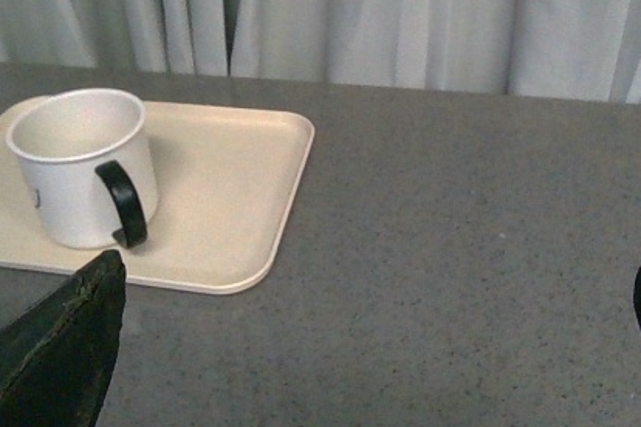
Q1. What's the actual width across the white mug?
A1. Approximately 8.2 cm.

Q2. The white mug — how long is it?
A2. Approximately 11.5 cm.

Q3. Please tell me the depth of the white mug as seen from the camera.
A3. Approximately 39.8 cm.

